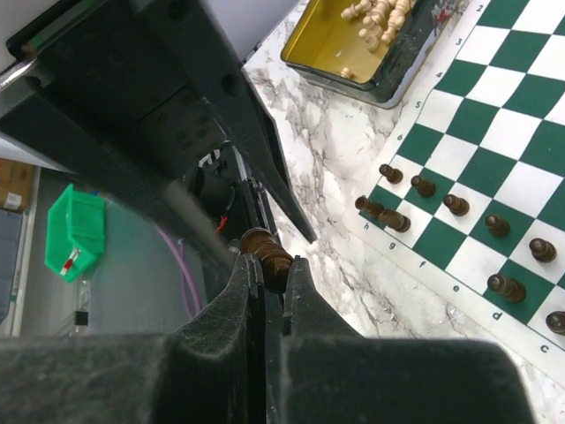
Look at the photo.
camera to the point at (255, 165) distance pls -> 16.8 cm
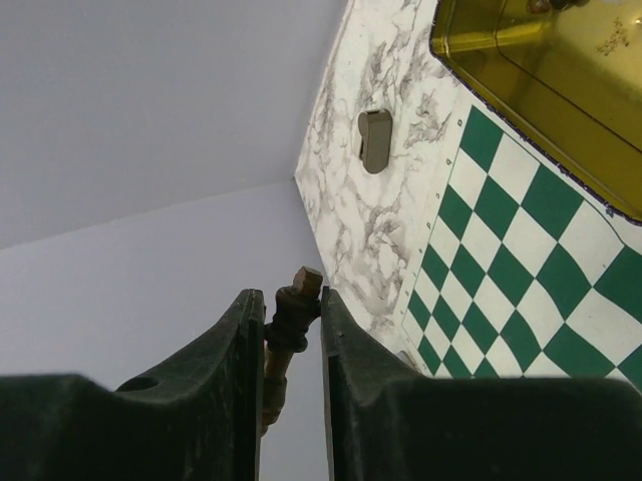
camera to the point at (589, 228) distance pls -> 25.9 cm
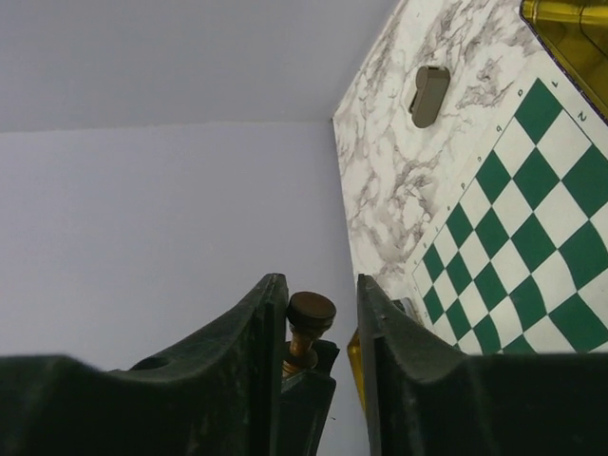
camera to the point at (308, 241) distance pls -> 83.0 cm
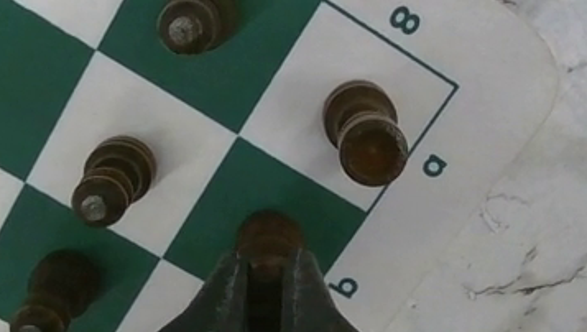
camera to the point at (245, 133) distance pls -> 16.7 cm
